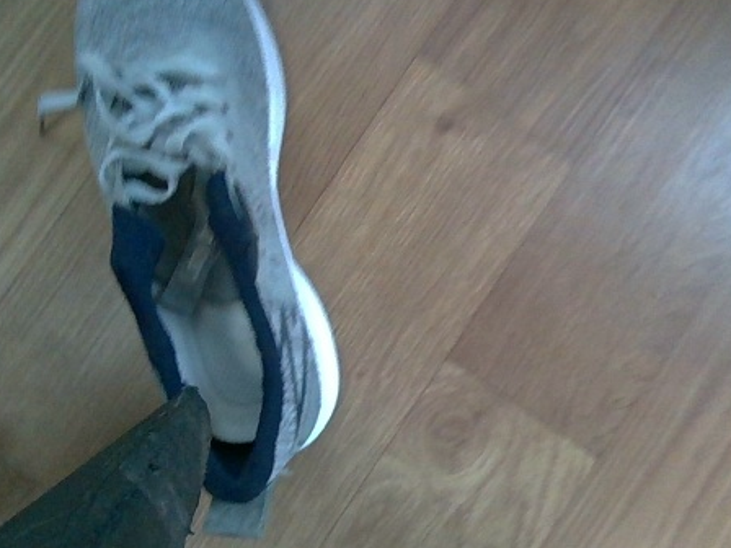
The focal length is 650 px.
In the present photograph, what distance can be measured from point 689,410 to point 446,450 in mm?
141

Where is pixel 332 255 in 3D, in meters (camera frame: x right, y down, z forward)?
(-0.017, -0.010, 0.350)

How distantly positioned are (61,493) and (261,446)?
0.546 feet

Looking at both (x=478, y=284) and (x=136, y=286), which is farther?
(x=478, y=284)

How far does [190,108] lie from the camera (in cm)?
25.3

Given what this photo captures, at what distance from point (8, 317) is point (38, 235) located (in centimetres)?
4.6

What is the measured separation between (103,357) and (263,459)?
156 millimetres

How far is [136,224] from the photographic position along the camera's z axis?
242 mm

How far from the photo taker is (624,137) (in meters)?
0.354

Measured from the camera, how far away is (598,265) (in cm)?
35.6

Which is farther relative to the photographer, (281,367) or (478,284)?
(478,284)

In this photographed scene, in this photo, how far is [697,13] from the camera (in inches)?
14.04

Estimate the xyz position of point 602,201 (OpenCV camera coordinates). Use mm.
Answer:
(132, -40, 355)

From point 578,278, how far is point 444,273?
7.5 cm

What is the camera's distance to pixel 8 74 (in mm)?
342

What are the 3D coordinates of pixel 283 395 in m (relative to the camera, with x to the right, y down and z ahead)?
(-0.032, 0.047, 0.256)

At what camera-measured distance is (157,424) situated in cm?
8.9

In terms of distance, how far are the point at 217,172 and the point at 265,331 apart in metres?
0.063

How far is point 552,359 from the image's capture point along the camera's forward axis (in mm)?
356

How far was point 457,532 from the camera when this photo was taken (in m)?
0.355

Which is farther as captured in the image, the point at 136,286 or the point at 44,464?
the point at 44,464
